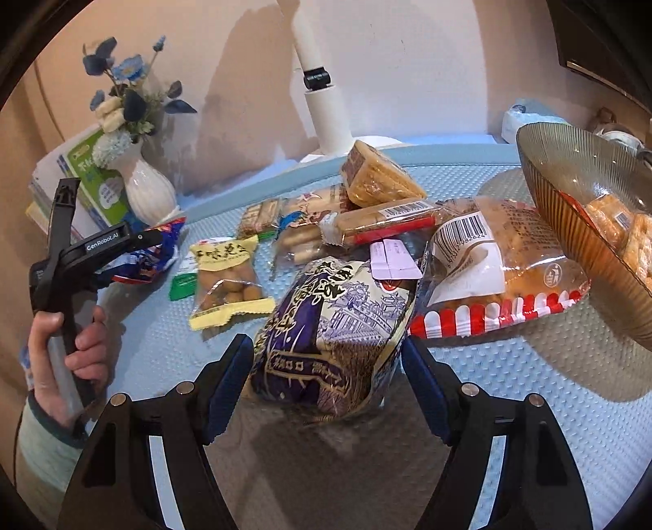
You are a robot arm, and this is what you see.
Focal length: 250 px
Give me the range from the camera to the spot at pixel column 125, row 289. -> 27.7 cm
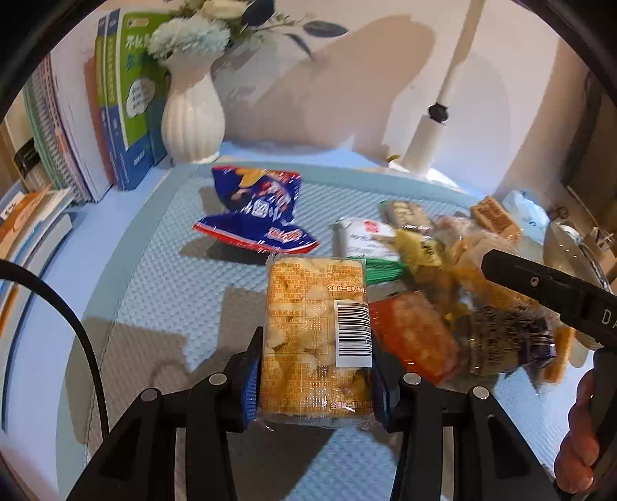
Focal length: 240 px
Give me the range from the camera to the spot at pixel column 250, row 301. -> 16.4 cm
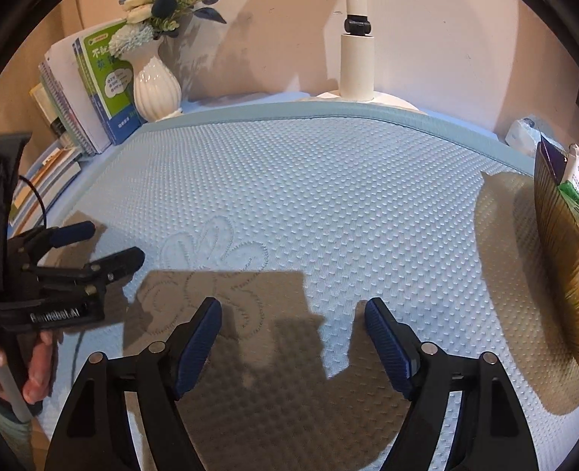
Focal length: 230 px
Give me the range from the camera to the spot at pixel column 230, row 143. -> 23.7 cm
